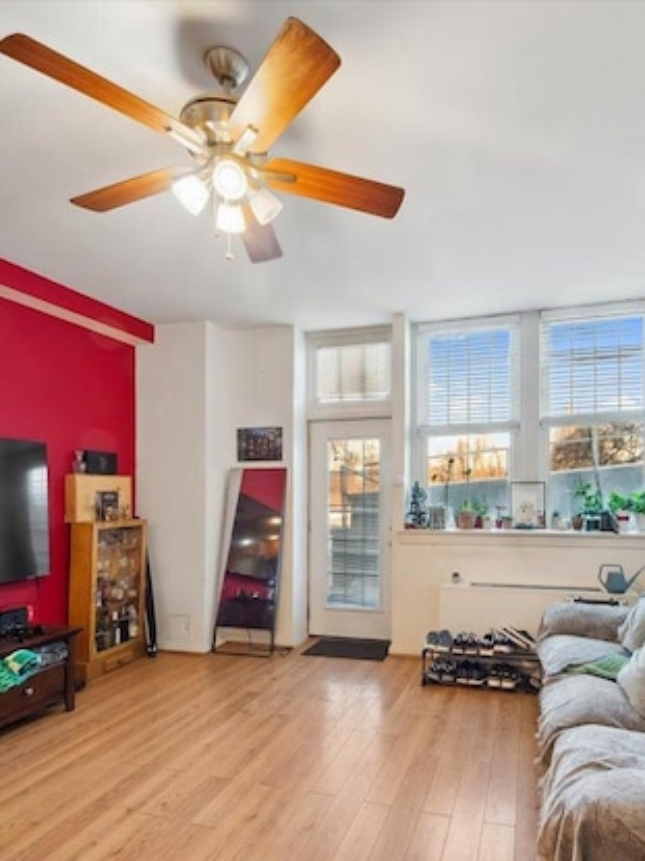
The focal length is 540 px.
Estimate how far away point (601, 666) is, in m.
2.510
